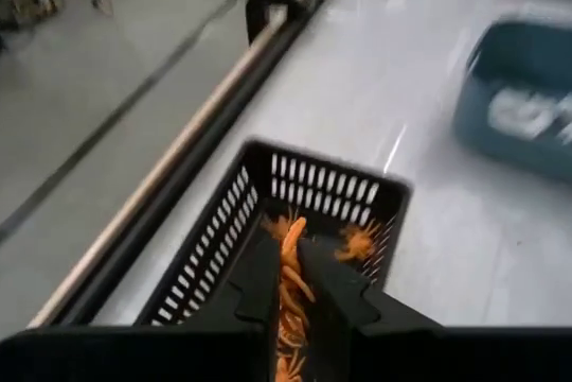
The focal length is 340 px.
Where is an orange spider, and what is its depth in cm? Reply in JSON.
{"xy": [358, 249], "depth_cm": 22.7}
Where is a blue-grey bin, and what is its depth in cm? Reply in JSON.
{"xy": [531, 54], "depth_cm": 27.3}
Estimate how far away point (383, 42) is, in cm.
35.0
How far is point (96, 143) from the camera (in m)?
1.479
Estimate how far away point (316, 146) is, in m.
0.290
